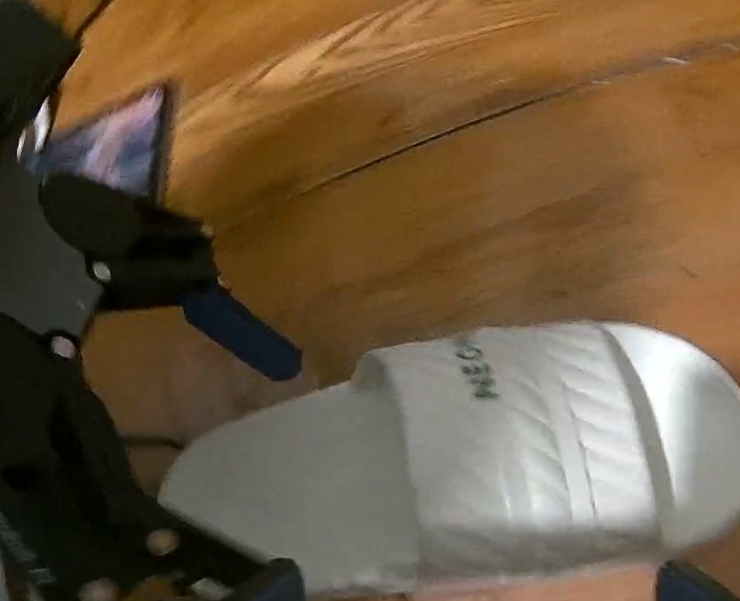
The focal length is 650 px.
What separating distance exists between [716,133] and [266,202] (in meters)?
0.27

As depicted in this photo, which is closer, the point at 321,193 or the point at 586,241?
the point at 586,241

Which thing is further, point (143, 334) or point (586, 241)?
point (143, 334)

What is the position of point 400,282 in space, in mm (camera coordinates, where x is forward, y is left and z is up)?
(358, -16, 10)

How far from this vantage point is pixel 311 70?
0.45 metres

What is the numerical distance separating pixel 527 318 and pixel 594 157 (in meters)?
0.10

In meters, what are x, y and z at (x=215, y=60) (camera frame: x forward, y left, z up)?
(0.491, 0.124, 0.189)

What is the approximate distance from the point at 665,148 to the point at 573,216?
6.9 centimetres

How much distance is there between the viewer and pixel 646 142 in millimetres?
346

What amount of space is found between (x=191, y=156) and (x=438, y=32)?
0.613ft

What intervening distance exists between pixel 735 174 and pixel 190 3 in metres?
0.47

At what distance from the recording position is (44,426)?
0.16 metres

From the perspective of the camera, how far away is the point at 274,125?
0.44 meters

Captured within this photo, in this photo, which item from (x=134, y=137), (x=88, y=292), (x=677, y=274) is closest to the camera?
(x=88, y=292)

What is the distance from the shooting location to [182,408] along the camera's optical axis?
1.231 feet

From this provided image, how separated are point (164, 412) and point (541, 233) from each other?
0.24m

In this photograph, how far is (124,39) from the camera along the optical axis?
55.6cm

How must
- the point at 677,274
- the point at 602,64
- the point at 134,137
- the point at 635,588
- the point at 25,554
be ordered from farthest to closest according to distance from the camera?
the point at 134,137
the point at 602,64
the point at 677,274
the point at 635,588
the point at 25,554

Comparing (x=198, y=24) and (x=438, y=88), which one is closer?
(x=438, y=88)

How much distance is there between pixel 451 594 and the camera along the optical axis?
285 mm

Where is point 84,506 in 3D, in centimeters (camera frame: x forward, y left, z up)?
(15.9, 7.7, -5.0)

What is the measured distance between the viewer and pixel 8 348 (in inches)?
6.41

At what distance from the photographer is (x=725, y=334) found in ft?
0.95
